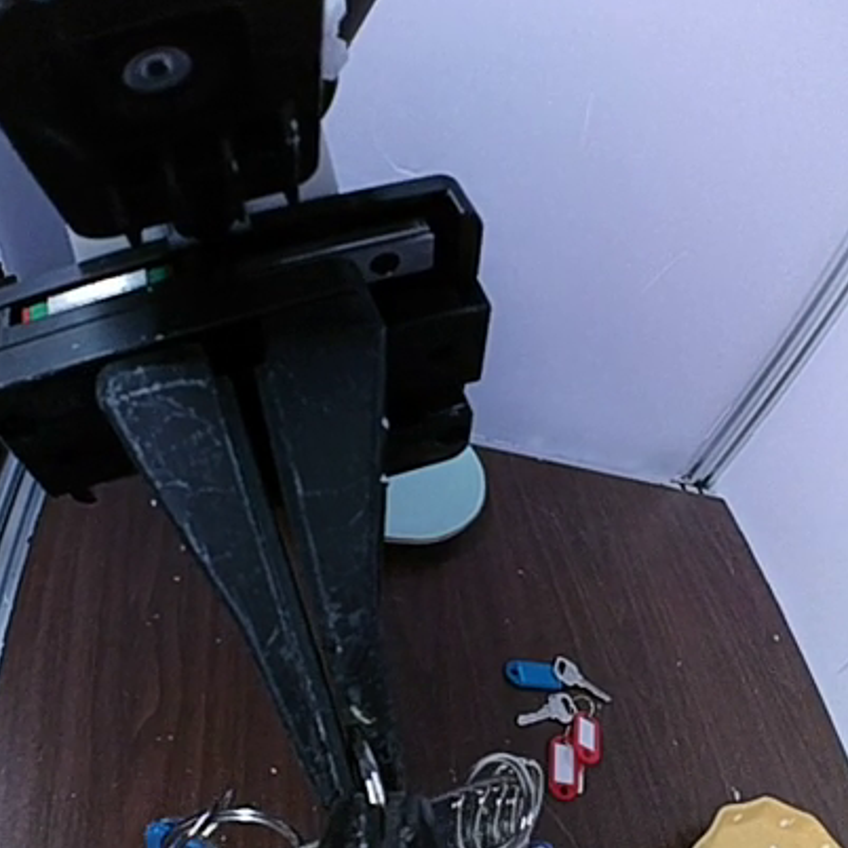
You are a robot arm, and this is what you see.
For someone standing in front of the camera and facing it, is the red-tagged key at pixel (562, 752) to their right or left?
left
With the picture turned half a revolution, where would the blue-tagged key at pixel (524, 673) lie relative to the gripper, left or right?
left
